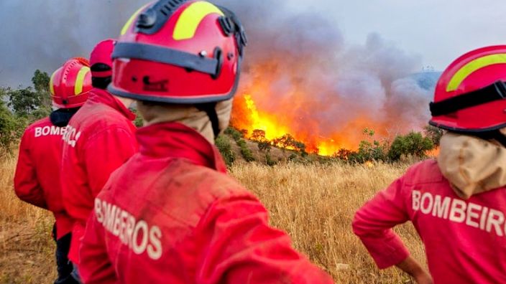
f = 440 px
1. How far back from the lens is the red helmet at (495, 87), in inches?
38 in
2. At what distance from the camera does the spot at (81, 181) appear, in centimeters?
132 cm
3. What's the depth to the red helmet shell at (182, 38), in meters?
0.84 m
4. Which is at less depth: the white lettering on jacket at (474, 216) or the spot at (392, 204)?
the white lettering on jacket at (474, 216)
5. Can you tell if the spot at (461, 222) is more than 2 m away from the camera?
no
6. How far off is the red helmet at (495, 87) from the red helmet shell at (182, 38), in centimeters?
67 cm
